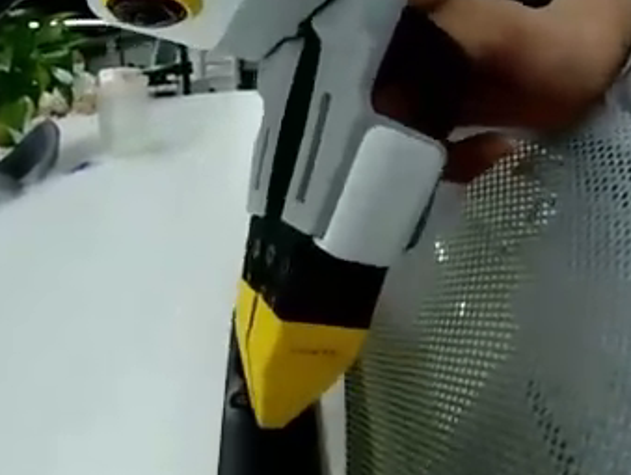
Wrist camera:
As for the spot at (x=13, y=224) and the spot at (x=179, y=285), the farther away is the spot at (x=13, y=224).
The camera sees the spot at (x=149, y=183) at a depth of 44 cm.
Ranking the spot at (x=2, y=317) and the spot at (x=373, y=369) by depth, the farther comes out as the spot at (x=2, y=317).
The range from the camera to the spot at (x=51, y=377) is 17 cm.
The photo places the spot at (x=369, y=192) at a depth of 7 cm.
